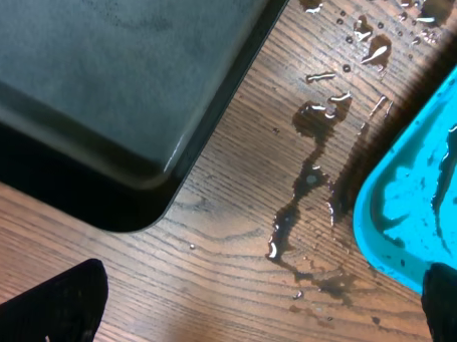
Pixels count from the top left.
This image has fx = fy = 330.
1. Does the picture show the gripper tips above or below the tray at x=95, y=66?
below
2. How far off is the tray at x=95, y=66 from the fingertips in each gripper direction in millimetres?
83mm left / 44mm up / 94mm forward
